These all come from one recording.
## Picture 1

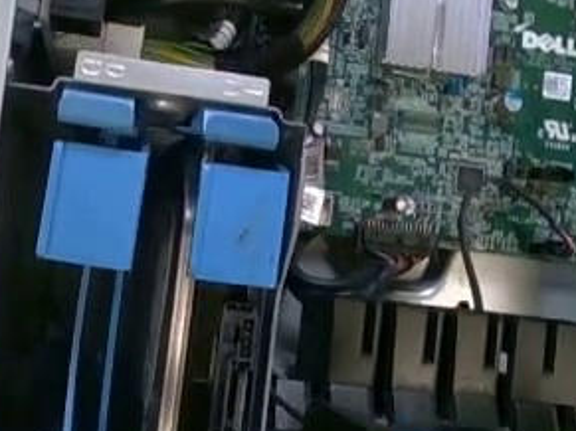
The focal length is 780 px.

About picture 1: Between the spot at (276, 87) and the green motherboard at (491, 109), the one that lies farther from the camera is the green motherboard at (491, 109).
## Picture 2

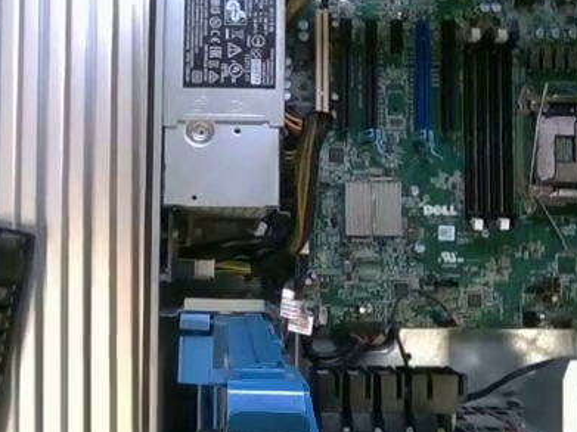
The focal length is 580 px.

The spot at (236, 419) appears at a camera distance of 10.9 centimetres.
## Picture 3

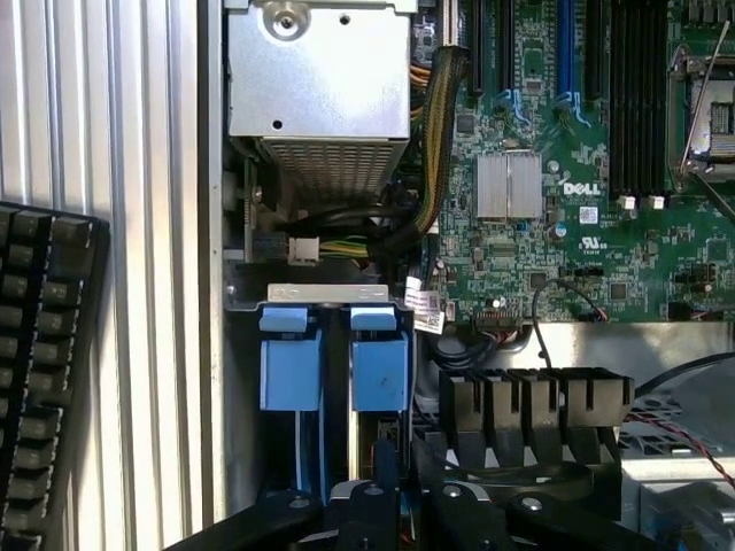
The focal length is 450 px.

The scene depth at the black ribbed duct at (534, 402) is 23.4 centimetres.
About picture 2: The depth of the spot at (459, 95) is 47.8 centimetres.
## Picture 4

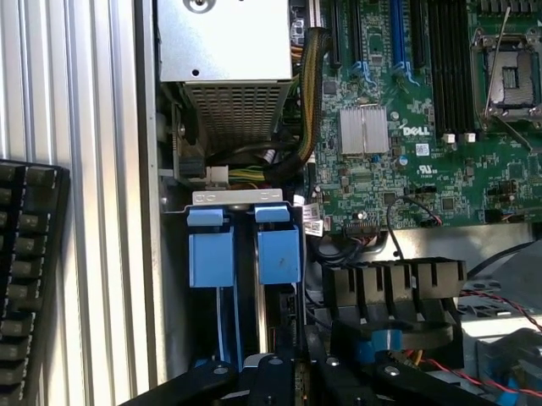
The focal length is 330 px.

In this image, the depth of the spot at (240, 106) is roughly 18.9 centimetres.
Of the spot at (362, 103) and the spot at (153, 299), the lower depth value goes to the spot at (153, 299).
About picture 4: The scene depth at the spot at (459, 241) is 33.2 centimetres.
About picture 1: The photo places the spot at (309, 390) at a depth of 24.2 centimetres.
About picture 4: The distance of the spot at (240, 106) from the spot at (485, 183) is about 26.2 centimetres.
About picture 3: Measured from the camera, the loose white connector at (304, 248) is 21.5 centimetres away.
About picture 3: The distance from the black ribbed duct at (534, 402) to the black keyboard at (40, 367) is 29.5 centimetres.
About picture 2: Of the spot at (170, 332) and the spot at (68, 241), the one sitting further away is the spot at (68, 241).
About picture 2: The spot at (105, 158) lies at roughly 46.9 centimetres from the camera.
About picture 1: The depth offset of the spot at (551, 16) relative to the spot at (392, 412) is 9.5 centimetres.
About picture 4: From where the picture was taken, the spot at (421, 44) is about 31.1 centimetres away.
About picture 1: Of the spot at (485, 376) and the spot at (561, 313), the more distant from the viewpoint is the spot at (561, 313).
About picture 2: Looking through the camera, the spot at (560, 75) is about 48.9 centimetres away.
